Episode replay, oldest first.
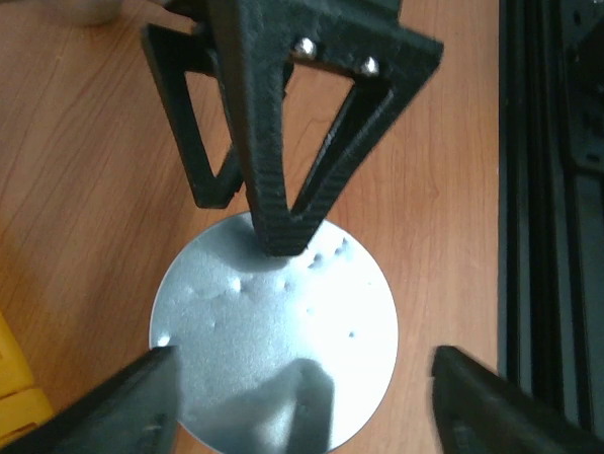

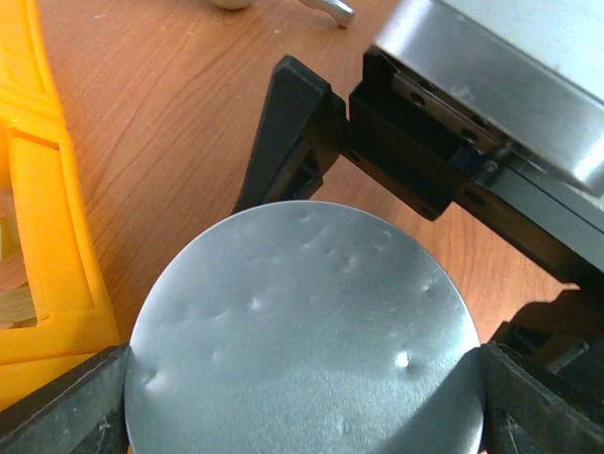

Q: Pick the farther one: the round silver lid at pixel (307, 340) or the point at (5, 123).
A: The point at (5, 123) is further.
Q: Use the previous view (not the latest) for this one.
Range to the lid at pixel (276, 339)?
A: About 4.9 inches from the camera.
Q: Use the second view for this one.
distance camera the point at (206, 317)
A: Approximately 3.7 inches.
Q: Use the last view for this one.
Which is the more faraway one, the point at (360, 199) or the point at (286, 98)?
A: The point at (360, 199), by depth.
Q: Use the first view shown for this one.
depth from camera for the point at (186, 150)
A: The camera is 6.6 inches from the point at (186, 150).
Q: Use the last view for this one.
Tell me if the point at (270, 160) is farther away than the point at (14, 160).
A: No.
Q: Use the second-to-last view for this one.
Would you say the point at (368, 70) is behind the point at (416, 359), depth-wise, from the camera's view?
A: No.
